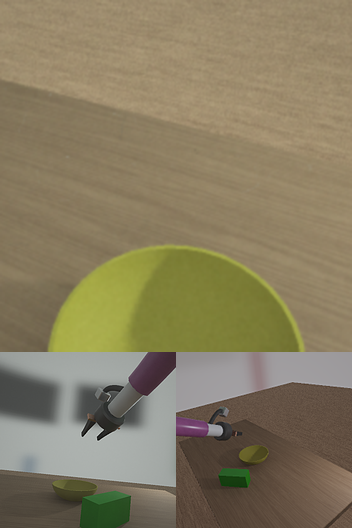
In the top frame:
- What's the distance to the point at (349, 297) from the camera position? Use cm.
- About 35.2 cm from the camera.
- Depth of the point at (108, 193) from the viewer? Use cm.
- Its depth is about 43.1 cm.
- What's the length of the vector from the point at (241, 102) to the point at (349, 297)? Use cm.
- 154.3 cm
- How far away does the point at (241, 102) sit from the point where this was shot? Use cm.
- The depth is 184.4 cm.
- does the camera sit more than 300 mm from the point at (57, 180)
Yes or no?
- yes
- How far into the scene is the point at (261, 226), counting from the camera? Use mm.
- It's roughly 403 mm from the lens.
